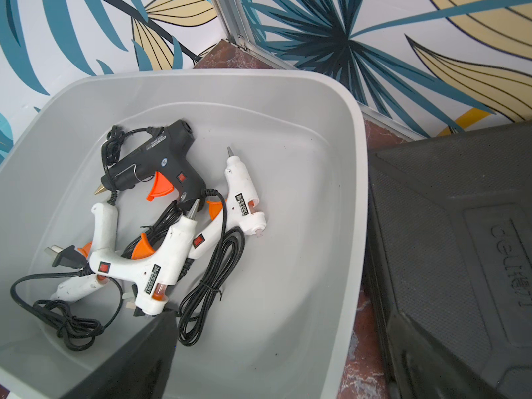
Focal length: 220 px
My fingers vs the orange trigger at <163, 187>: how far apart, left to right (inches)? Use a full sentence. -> The left/right displacement of the orange trigger at <163, 187> relative to the tool tip is 6.5 in left.
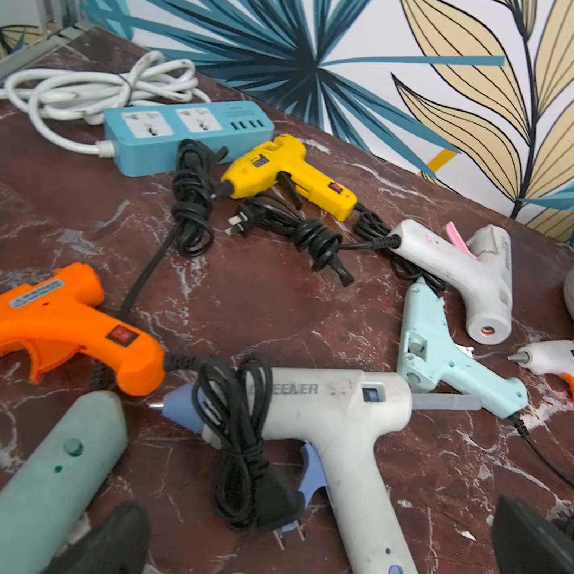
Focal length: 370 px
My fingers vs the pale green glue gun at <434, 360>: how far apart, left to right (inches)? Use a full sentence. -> The left/right displacement of the pale green glue gun at <434, 360> relative to the tool tip is 3.8 in right.
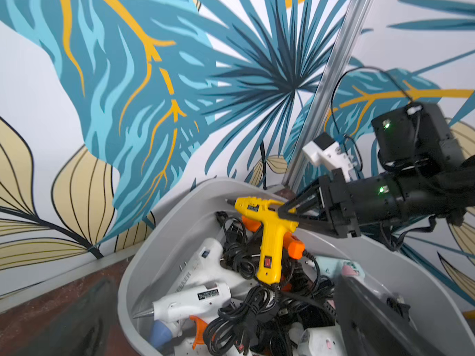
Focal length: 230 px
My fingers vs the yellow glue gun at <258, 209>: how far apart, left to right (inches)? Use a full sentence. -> The left/right displacement of the yellow glue gun at <258, 209> relative to the tool tip is 2.3 in right.
